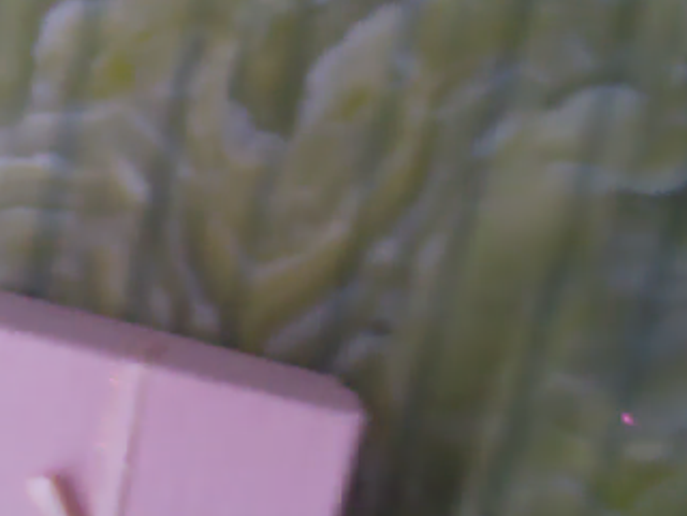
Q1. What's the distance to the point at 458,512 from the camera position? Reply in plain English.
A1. It's about 398 mm away.

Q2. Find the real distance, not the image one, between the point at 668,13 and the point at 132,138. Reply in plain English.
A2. approx 210 mm

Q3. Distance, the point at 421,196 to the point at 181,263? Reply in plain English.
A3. Around 98 mm.

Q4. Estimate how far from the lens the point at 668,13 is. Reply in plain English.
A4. About 386 mm.

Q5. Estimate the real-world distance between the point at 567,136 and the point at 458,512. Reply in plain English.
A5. The distance is about 156 mm.

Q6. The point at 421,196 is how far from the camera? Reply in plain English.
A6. Roughly 385 mm from the viewpoint.

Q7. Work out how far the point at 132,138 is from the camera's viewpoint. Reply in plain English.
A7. Somewhere near 374 mm.

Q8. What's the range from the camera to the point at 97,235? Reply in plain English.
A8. It's roughly 377 mm from the lens.

